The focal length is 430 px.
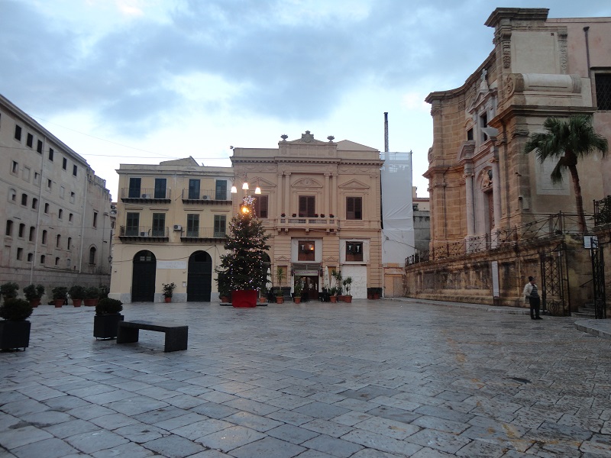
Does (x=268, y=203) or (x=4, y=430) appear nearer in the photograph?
(x=4, y=430)

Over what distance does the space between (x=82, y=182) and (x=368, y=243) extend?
30.8m

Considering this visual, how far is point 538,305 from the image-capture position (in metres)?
14.0

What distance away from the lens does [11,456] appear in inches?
118

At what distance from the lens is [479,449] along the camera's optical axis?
3156mm

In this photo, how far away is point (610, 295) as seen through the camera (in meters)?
13.6

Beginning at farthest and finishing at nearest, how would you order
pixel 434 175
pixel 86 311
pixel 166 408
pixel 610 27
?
pixel 434 175 > pixel 610 27 > pixel 86 311 > pixel 166 408

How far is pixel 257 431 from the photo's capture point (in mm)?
3482

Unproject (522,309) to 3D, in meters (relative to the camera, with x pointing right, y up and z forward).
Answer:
(8.96, -3.32, 17.91)

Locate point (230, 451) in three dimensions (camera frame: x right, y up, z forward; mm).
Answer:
(-533, -1577, 3076)

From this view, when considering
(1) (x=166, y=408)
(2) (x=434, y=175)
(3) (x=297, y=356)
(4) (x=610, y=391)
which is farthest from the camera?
(2) (x=434, y=175)

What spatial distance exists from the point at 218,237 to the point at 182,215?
3596 mm

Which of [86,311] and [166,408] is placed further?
[86,311]

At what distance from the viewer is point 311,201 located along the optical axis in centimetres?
3778

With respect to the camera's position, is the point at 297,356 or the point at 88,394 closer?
the point at 88,394

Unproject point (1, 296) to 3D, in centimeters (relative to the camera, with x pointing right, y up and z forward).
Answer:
(-1990, -442, 2839)

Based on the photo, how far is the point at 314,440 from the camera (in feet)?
10.8

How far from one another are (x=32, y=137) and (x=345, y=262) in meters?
28.4

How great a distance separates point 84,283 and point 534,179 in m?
42.0

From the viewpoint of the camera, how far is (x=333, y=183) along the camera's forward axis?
3753 centimetres

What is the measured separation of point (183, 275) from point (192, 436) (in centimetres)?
3432

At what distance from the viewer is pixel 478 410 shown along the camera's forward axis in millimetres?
4121

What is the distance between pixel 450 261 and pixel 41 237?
33.5 metres
